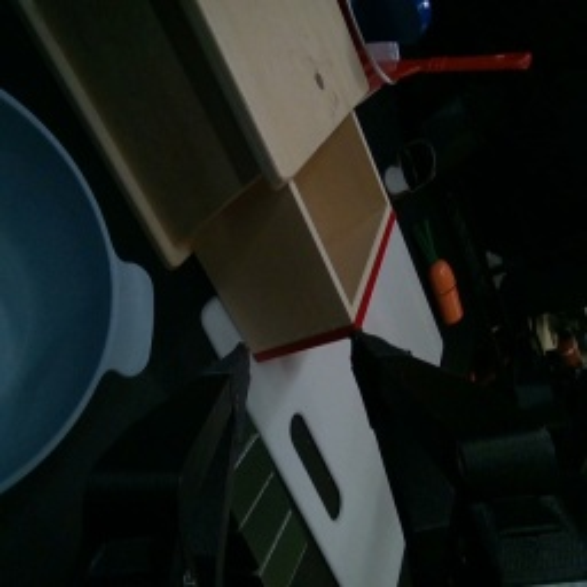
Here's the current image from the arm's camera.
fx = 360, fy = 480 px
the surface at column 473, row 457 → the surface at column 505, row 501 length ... 0.009 meters
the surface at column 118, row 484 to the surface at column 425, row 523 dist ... 0.081 meters
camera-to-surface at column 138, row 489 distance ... 0.069 meters
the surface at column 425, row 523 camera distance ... 0.101 meters
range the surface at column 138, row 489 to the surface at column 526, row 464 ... 0.077 meters
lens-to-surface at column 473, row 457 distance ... 0.072 meters
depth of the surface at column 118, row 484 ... 0.070 meters
